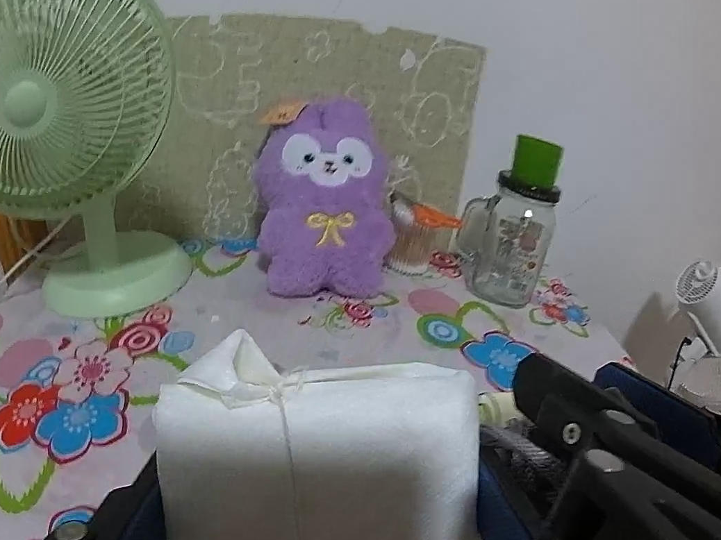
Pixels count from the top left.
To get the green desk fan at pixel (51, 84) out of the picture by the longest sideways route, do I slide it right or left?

right

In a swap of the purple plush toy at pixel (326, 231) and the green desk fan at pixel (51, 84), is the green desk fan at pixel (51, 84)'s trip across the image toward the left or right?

right

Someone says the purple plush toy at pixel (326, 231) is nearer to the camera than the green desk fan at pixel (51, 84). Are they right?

no

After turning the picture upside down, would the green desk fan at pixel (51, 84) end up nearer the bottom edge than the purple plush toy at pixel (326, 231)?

yes

